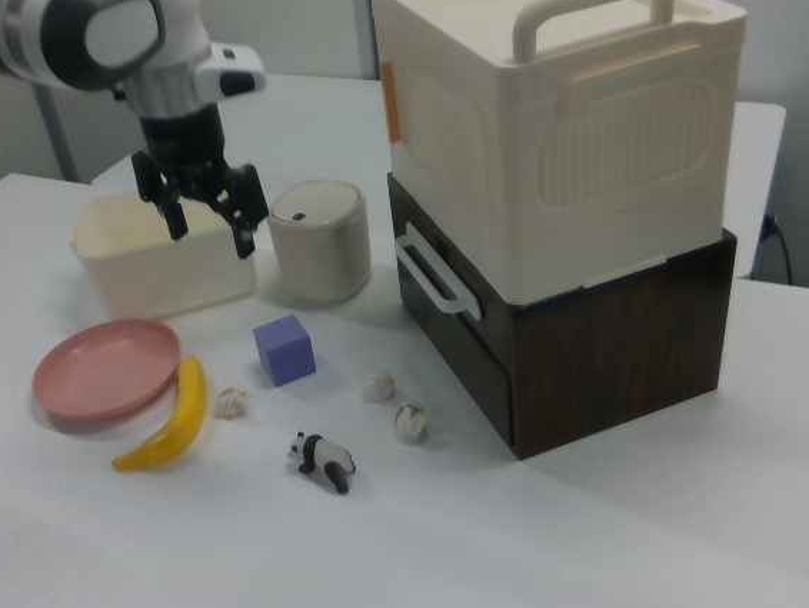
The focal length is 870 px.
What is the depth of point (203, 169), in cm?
84.2
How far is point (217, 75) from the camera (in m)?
0.785
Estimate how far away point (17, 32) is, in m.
0.673
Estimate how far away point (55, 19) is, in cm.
65.6
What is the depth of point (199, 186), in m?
0.848
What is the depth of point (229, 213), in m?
0.858
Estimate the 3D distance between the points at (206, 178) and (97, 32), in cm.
20.6
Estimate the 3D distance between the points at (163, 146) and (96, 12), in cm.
17.2
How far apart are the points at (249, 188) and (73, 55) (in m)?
0.227
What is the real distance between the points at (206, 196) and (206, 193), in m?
0.004
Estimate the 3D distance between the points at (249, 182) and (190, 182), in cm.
6.0
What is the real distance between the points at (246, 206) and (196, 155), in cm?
6.8
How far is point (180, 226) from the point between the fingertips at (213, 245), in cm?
4.6
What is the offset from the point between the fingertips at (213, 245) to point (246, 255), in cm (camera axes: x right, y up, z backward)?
3.8, -1.1, 2.8
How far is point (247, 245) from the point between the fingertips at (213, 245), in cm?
5.8
